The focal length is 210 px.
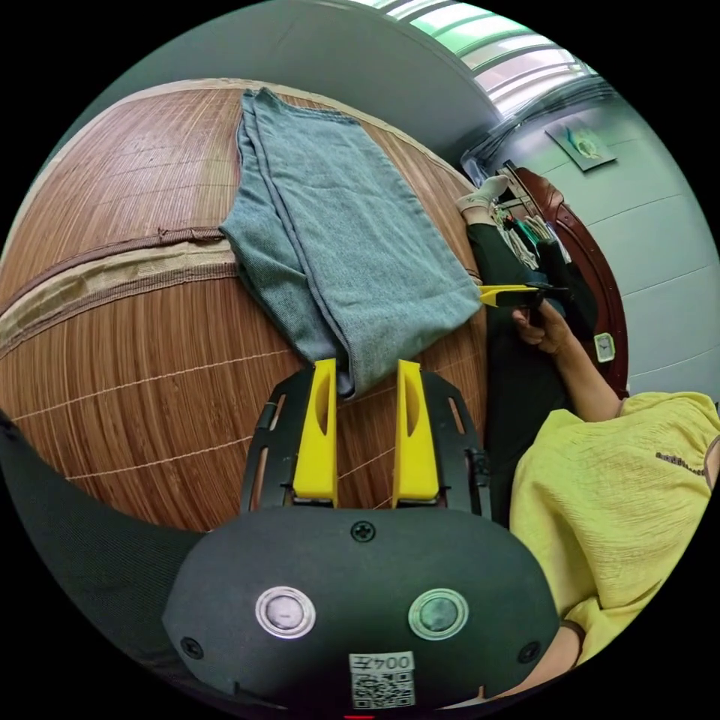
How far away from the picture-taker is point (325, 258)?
20.4 centimetres

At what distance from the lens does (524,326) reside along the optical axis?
0.326 m

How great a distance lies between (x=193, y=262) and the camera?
14.4 cm

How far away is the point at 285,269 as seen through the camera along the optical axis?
0.171 meters

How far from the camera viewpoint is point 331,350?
0.617 ft

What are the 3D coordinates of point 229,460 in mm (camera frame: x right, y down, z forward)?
(-109, 78, 144)

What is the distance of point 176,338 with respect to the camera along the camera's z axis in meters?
0.132

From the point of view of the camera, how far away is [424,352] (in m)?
0.290

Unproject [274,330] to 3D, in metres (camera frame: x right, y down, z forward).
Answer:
(-0.078, -0.032, 0.181)

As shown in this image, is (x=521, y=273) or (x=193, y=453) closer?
(x=193, y=453)

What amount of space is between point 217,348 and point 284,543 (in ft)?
0.522

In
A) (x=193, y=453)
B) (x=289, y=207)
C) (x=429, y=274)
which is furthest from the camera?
(x=429, y=274)

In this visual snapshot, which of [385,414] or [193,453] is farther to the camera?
[385,414]

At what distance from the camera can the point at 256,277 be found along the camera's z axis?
155mm

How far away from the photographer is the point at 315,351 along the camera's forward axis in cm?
18.4

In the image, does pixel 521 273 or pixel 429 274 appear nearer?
pixel 429 274

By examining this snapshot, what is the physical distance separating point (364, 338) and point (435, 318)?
0.429 ft

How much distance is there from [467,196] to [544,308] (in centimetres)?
61.5

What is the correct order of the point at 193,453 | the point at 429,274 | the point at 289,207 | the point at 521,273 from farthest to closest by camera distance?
1. the point at 521,273
2. the point at 429,274
3. the point at 289,207
4. the point at 193,453

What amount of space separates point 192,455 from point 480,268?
2.355 ft

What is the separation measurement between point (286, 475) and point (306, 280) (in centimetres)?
17.3

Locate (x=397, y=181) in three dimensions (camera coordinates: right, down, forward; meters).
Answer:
(0.073, -0.370, 0.325)

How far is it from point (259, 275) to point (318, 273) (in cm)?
5.8
